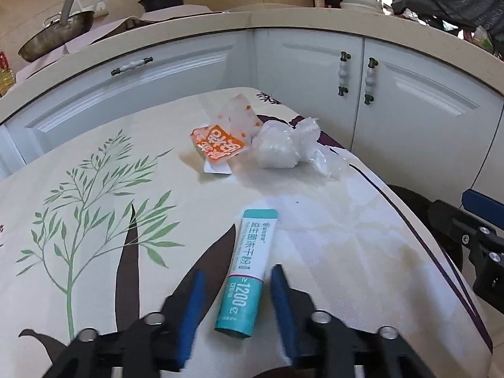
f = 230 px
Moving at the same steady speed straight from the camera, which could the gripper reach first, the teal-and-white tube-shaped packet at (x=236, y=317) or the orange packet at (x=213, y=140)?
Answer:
the teal-and-white tube-shaped packet
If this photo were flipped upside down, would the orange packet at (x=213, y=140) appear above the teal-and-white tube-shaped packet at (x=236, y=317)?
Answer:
no
